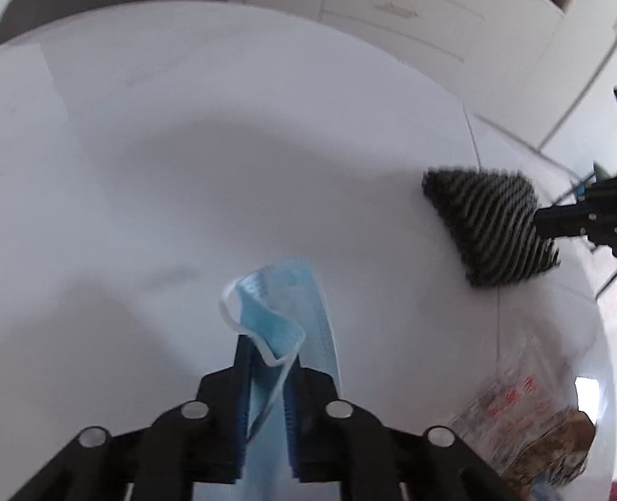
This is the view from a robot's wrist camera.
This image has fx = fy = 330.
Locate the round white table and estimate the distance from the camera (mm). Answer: (110, 164), 213 millimetres
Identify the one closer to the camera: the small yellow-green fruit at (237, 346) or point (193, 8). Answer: Small yellow-green fruit not found.
